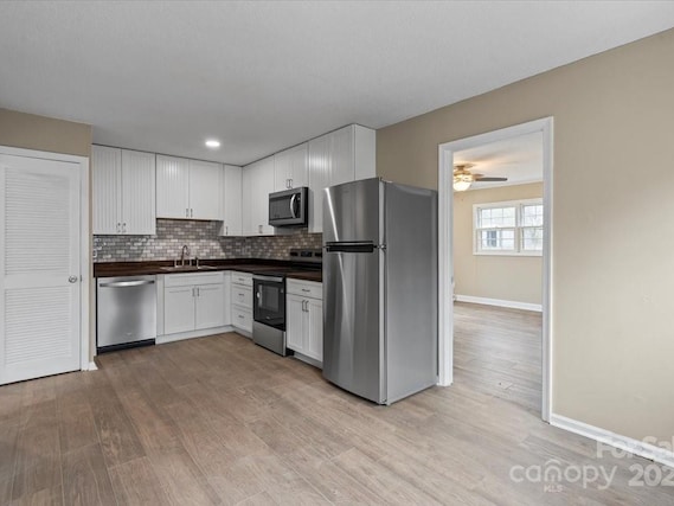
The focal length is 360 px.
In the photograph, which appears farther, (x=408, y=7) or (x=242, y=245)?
(x=242, y=245)

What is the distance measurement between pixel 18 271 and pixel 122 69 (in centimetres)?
212

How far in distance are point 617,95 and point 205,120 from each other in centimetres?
331

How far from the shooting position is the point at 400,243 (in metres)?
2.87

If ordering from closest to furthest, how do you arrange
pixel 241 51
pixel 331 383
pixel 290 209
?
pixel 241 51
pixel 331 383
pixel 290 209

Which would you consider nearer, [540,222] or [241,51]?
[241,51]

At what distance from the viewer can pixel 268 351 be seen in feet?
13.8

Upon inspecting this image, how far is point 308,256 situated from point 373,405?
236 centimetres

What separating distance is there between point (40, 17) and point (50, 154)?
1849mm

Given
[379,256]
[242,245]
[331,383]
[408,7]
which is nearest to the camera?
[408,7]

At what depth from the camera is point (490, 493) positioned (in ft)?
5.88

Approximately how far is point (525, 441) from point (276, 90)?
305 cm

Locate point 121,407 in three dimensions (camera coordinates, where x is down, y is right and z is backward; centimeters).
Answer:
(118, -165, -276)

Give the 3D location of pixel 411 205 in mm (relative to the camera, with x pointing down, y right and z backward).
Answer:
(-391, 617, -2952)

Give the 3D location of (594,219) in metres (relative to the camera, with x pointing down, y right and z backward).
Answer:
(-0.21, 1.65, -2.29)

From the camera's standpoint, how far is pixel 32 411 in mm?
2681

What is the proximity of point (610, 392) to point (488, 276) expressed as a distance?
5509 millimetres

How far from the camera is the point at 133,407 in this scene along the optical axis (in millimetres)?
2759

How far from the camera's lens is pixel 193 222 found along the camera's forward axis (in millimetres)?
5456

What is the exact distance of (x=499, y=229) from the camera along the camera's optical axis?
293 inches

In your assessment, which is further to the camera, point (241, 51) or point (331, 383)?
point (331, 383)

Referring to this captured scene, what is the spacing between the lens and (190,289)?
4.66 meters

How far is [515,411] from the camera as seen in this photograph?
2.67 meters
